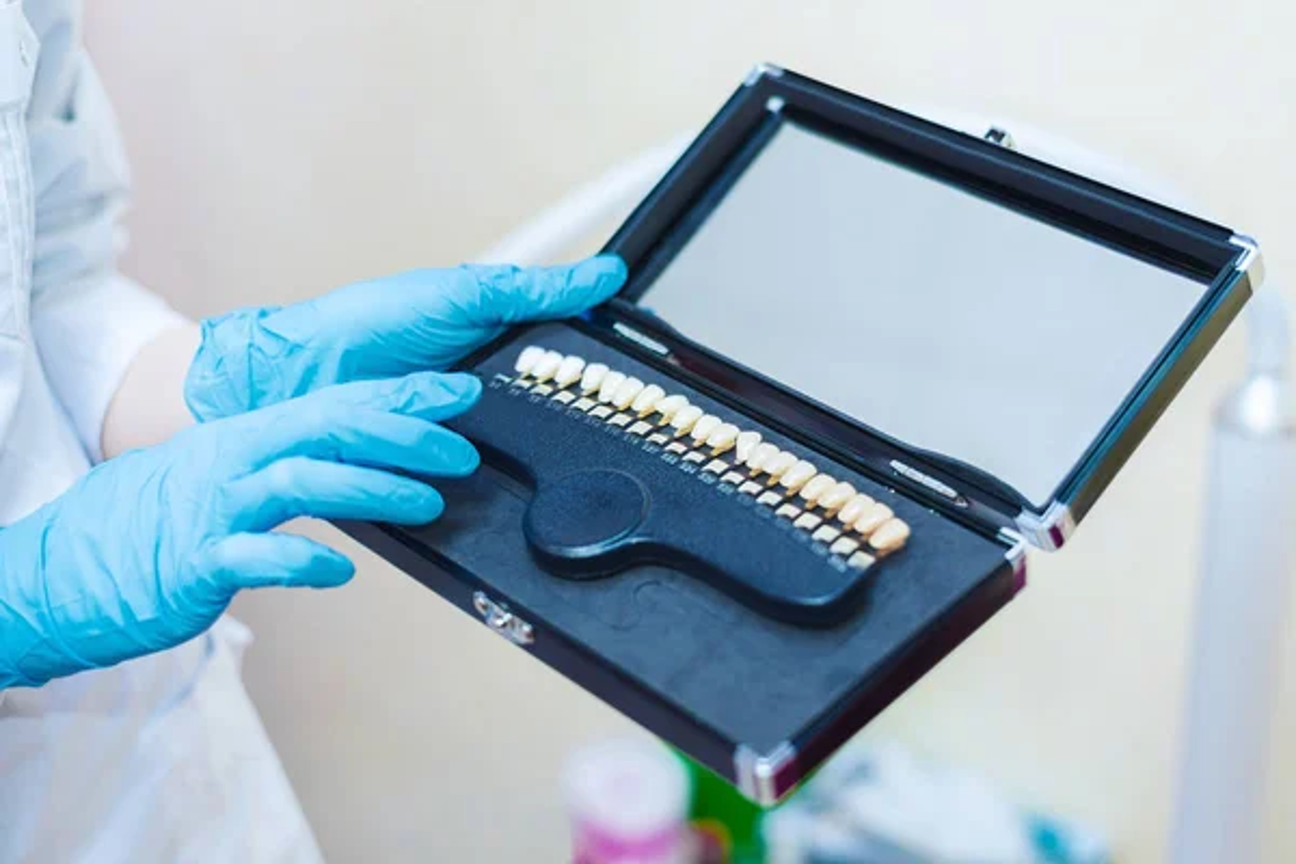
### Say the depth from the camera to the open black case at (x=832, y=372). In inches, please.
33.7

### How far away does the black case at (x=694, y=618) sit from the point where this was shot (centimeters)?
76.1

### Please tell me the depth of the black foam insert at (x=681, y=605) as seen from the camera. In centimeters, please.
76.7

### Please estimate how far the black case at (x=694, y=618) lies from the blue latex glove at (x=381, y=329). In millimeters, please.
205

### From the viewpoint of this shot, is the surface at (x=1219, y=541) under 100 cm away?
yes

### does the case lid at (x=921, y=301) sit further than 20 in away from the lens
yes

